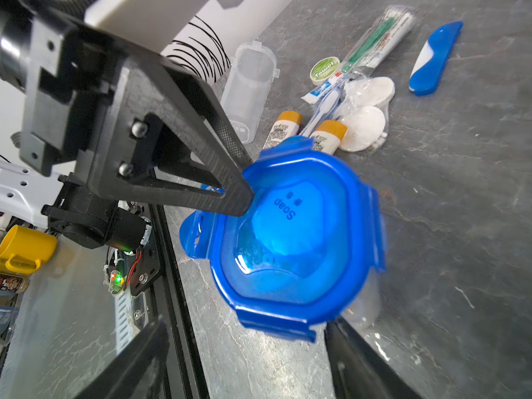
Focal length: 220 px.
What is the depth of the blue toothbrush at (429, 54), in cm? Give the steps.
Physical span ≈ 3.3 cm
Opposite edges: (421, 51), (446, 61)
Span in the image = √((446 - 421)² + (61 - 51)²) = 27 px
Depth = focal length · physical span / span in the image = 220 · 3.3 / 27 = 26.9 cm
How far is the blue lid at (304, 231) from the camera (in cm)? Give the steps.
Physical span ≈ 8.2 cm
Opposite edges: (225, 301), (361, 182)
Span in the image = √((361 - 225)² + (301 - 182)²) = 181 px
Depth = focal length · physical span / span in the image = 220 · 8.2 / 181 = 10.0 cm
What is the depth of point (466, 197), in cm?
19.5
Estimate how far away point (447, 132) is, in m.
0.226
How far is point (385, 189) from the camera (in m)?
0.234
